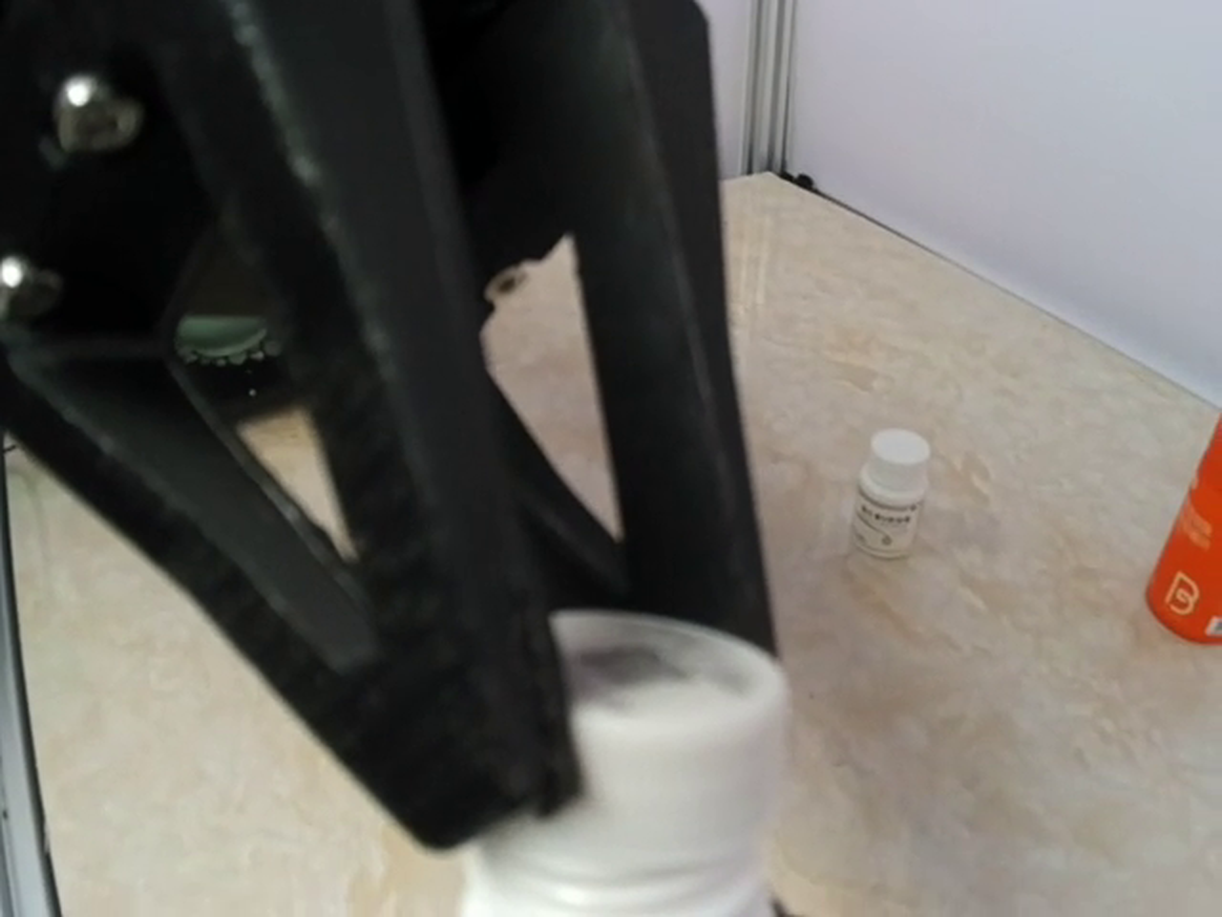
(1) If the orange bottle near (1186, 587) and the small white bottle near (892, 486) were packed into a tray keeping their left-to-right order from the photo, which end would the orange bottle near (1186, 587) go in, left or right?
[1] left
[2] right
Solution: 2
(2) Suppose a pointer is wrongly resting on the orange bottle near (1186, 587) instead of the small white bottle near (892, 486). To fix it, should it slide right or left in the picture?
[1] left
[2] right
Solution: 1
